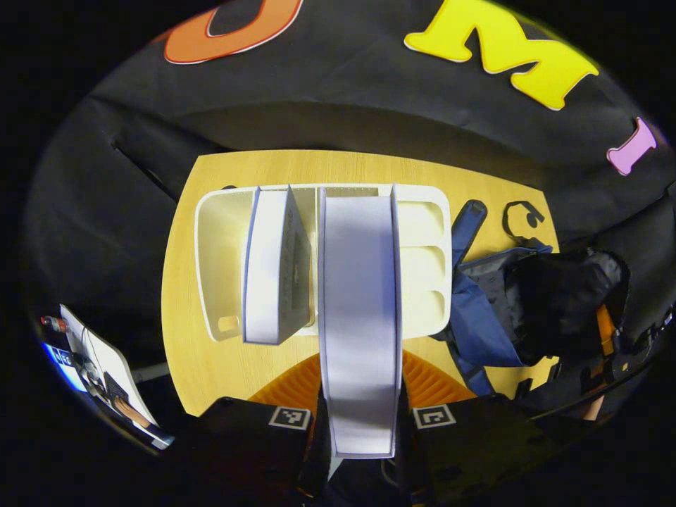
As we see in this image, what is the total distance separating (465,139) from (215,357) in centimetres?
78.0

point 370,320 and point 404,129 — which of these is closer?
point 370,320

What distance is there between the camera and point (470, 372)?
393 mm

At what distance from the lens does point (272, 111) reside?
13.88 inches

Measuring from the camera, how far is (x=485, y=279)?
1.314ft

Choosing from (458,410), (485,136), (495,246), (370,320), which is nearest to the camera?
(458,410)

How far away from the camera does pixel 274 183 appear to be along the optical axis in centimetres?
48.6

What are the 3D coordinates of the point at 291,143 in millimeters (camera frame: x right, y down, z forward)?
(-122, -301, 473)

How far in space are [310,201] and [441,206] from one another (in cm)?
18.5

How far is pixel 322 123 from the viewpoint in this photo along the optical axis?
397 mm

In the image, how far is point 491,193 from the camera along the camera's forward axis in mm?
515

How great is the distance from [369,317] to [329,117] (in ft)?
1.460

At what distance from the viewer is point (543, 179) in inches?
17.15

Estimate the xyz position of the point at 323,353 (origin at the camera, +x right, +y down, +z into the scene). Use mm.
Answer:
(-8, 56, 100)

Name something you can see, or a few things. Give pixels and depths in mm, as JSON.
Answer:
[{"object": "white-edged book", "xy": [360, 317], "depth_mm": 105}, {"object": "cream bookshelf", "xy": [423, 232], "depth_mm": 287}]

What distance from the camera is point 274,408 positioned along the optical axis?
0.065 metres

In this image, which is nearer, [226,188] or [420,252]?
[420,252]

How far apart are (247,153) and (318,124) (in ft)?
0.724
